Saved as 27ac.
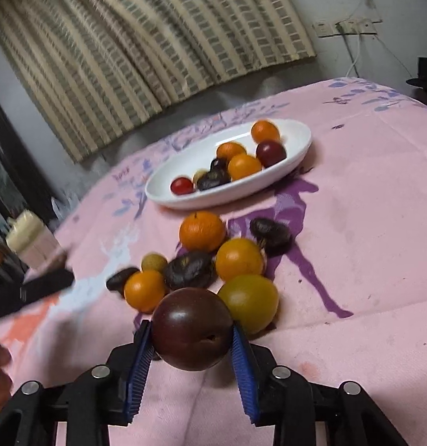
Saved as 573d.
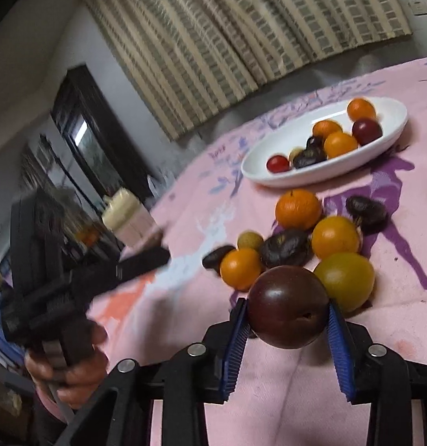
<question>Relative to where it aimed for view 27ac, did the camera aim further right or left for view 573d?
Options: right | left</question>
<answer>left</answer>
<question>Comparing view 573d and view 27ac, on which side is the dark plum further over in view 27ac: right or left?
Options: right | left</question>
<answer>left</answer>
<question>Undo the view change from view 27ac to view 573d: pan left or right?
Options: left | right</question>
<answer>right</answer>
